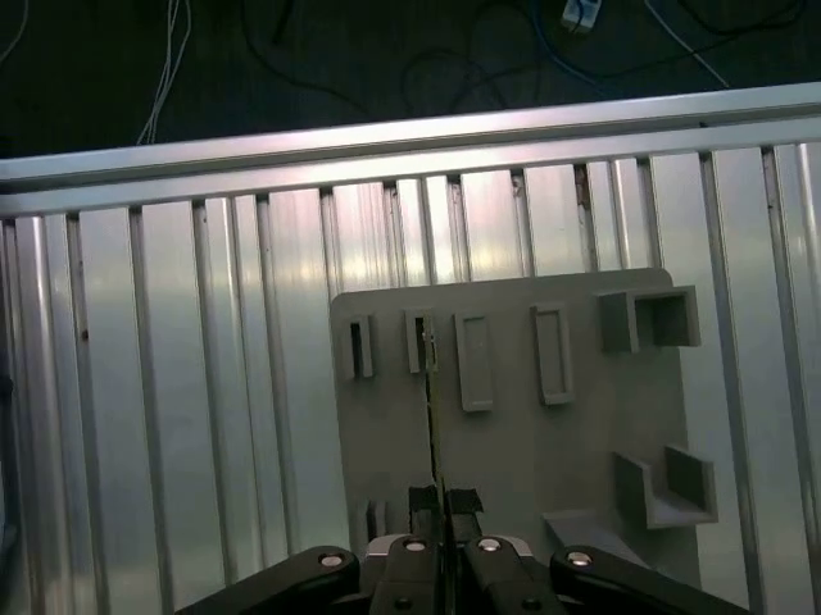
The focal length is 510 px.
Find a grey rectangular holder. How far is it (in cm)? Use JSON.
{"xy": [648, 317], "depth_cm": 30.6}
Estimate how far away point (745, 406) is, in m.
0.310
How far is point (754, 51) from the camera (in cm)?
117.5
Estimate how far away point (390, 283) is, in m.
0.314
